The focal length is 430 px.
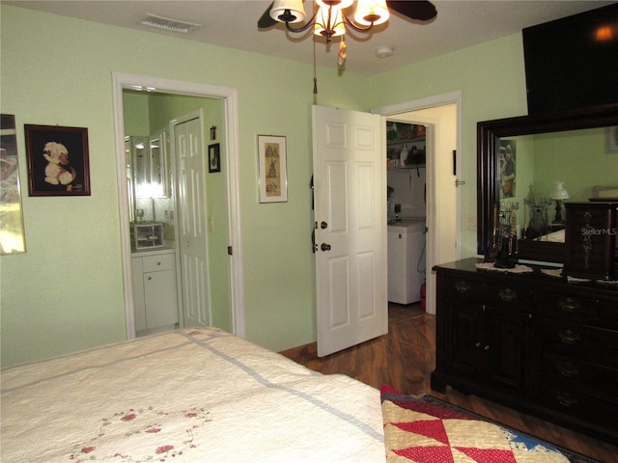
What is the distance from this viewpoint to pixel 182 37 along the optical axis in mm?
3004

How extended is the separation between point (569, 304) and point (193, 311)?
126 inches

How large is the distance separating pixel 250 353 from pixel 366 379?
5.80 feet

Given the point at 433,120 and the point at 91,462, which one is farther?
the point at 433,120

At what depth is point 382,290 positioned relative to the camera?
418cm

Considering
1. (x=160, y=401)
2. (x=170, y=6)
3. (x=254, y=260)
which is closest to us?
(x=160, y=401)

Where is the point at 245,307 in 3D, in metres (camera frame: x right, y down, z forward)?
(-0.50, 0.60, 3.46)

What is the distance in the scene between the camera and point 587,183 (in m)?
2.72

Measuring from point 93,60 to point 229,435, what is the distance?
99.1 inches

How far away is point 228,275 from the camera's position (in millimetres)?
3473

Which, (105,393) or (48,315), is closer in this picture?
(105,393)

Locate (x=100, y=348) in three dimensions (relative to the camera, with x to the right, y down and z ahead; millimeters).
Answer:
(-889, 501, 1857)

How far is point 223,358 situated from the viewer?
171cm

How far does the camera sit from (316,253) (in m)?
3.63

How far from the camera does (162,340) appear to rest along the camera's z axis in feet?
6.41

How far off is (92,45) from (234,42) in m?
0.95

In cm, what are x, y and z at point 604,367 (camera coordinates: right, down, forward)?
(153, 71, 225)

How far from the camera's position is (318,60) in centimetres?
363

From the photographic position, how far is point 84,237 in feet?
8.91

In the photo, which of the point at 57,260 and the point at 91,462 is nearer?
the point at 91,462

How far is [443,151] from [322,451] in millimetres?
4251

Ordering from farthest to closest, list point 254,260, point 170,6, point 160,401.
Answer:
point 254,260
point 170,6
point 160,401

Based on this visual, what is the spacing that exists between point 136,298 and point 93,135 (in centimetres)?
195
